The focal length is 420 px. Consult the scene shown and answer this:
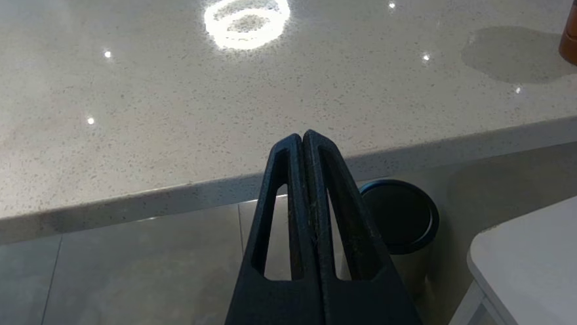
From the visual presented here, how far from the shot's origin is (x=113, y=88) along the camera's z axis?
470mm

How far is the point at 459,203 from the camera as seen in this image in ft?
2.815

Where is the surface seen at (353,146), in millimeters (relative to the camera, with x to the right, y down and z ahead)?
(59, -15, 389)

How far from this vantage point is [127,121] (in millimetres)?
432

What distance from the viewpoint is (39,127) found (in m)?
0.434

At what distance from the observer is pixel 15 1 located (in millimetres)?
632

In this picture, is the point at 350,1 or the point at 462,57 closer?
the point at 462,57

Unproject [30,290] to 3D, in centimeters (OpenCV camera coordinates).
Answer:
(-74.9, 37.1, 117.7)

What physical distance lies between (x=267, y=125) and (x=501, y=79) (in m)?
0.241

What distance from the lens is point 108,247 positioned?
1.257 metres

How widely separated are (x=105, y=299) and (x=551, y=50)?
1.164 m

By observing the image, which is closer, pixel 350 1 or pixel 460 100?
pixel 460 100

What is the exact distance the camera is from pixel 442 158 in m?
0.400

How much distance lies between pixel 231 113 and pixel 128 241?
3.239ft

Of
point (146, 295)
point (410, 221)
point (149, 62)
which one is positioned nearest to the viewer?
point (149, 62)

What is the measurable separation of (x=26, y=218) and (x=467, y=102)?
426mm

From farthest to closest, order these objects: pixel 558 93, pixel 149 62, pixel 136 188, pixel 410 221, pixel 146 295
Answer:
pixel 146 295 > pixel 410 221 > pixel 149 62 > pixel 558 93 > pixel 136 188

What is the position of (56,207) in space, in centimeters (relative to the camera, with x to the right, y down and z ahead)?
(-20.7, 4.0, 36.4)

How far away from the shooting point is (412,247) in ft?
2.884

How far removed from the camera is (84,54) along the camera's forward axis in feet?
1.699

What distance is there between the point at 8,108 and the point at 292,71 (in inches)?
12.73

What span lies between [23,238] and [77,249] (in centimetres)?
98.9

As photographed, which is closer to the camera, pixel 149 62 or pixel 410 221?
pixel 149 62
